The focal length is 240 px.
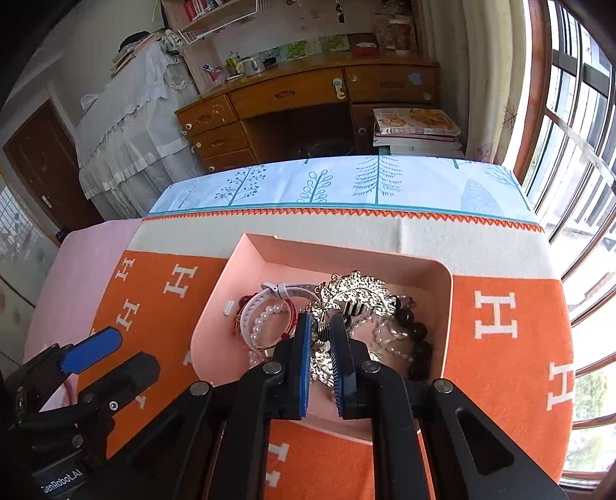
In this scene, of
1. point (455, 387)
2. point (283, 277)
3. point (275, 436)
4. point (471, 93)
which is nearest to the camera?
point (455, 387)

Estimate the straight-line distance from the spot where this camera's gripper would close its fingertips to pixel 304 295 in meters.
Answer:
0.07

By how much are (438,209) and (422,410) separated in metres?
0.23

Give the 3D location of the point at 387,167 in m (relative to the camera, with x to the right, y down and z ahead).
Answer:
(0.096, -0.135, 0.296)

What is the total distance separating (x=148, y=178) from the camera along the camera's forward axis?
1103mm

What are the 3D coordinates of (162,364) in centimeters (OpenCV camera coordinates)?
(-17.2, 11.0, 20.2)

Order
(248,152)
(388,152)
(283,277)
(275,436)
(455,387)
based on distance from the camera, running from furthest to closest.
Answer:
(248,152) → (388,152) → (283,277) → (275,436) → (455,387)

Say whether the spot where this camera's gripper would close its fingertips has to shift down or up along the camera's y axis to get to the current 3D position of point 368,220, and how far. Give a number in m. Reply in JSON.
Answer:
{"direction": "up", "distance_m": 0.083}

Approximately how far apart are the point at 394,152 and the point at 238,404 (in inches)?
26.84

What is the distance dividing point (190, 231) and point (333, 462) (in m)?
0.34

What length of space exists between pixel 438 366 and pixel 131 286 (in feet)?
1.32

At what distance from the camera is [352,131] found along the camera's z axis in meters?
1.02

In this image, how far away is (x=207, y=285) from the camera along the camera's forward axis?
0.809 feet

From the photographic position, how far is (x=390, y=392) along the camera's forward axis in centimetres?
6.4

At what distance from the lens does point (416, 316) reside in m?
0.17

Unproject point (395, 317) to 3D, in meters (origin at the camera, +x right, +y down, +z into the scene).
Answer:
(0.059, 0.041, 0.172)

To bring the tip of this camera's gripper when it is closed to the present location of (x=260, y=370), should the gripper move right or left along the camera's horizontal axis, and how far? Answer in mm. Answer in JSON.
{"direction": "left", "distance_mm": 21}

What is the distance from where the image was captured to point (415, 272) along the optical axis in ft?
0.56

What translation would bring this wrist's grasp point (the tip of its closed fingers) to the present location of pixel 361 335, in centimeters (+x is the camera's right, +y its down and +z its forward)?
(3.4, 2.0, 5.1)

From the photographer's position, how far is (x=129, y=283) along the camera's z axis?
0.29 m

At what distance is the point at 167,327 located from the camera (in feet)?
0.75

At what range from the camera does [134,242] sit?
0.35 meters

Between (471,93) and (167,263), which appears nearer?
(167,263)

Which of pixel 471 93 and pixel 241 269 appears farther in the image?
pixel 471 93

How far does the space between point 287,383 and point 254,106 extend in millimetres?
1063

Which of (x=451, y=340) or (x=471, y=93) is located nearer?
(x=451, y=340)
